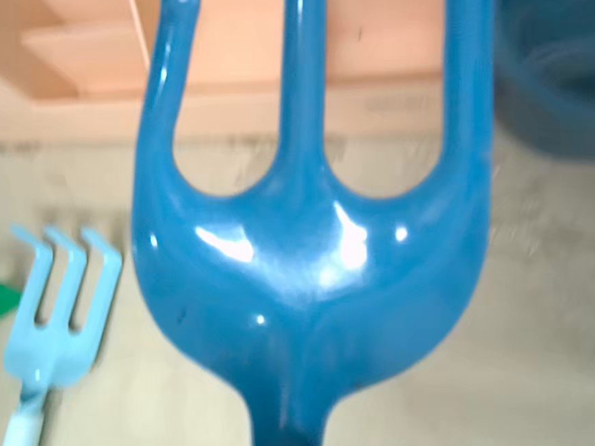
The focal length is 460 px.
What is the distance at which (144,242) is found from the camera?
89 millimetres

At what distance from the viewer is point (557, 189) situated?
241 mm

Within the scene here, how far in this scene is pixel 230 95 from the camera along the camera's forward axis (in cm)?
25.0

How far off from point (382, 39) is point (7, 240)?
27.9 centimetres

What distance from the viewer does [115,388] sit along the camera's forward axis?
0.896ft

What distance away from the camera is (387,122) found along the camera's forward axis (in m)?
0.257

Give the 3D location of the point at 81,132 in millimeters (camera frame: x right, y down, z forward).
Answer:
(-144, -56, 308)

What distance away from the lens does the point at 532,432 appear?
0.698 feet

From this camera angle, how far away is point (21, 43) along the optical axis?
27.0cm

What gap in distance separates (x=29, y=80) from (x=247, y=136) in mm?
132

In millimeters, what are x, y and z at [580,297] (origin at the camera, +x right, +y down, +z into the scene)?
(136, 34, 224)

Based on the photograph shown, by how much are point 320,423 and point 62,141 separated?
0.307 m

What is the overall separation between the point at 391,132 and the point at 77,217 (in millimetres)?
210

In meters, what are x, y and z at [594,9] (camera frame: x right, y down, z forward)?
(0.158, -0.106, 0.257)

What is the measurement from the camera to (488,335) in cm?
22.9

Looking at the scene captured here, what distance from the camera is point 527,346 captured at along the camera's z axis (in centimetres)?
22.3

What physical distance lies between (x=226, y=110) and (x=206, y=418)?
0.162m

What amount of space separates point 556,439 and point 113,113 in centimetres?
28.3
